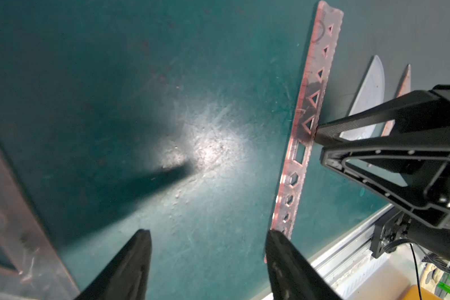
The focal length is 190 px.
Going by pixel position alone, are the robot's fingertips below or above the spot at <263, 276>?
above
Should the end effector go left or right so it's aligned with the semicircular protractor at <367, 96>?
right
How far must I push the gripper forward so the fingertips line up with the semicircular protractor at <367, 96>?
5 in
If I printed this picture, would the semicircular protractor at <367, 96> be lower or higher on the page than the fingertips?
higher
